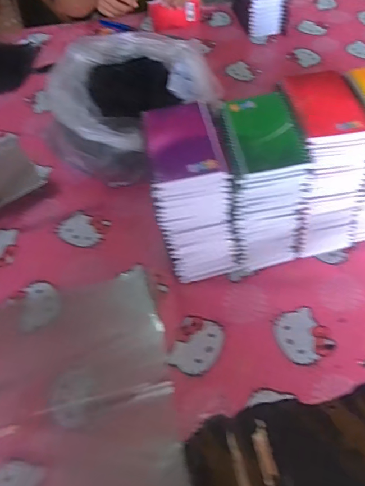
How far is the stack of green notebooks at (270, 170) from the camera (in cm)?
61.3
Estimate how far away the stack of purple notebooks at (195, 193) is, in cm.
61.0
